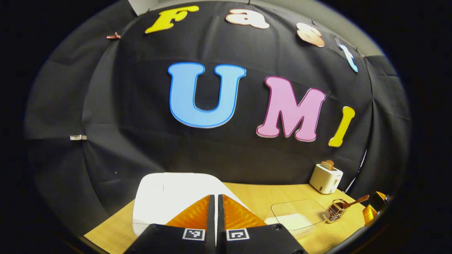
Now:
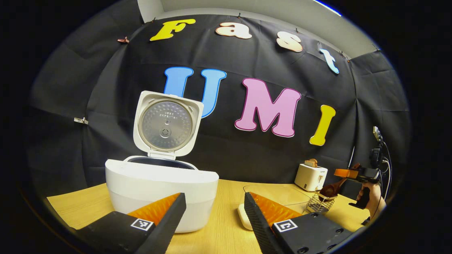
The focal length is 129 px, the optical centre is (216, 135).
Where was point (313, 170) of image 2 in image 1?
[330, 174]
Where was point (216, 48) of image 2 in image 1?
[229, 39]
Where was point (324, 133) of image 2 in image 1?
[342, 134]
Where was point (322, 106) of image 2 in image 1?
[344, 108]
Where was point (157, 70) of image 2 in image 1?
[158, 68]
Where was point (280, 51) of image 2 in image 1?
[302, 45]
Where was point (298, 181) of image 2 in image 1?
[313, 182]
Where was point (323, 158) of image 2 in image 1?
[338, 158]
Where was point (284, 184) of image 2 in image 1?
[299, 184]
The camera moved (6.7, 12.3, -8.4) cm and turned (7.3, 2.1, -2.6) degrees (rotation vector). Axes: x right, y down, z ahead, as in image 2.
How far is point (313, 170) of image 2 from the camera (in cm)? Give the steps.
Same point in image 1: (330, 174)
Lens distortion: too large to triangulate
Depth by eye ≈ 59.9 cm
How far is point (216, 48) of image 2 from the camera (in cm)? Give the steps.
Same point in image 1: (229, 39)
Lens distortion: too large to triangulate
Depth by eye ≈ 59.3 cm
